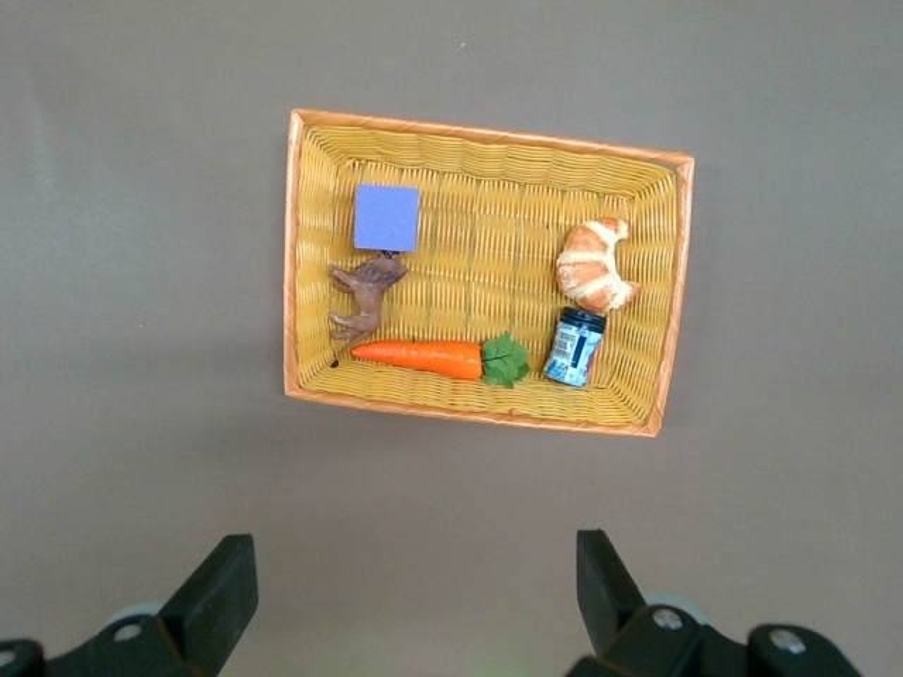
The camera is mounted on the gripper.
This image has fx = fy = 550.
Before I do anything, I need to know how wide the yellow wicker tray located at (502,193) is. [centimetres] roughly 39 centimetres
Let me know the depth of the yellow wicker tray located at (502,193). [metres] roughly 0.58 metres
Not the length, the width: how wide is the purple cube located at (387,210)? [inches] roughly 2 inches
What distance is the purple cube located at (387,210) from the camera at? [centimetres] roughly 52 centimetres
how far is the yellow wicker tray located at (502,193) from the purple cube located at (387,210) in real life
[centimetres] roughly 13 centimetres
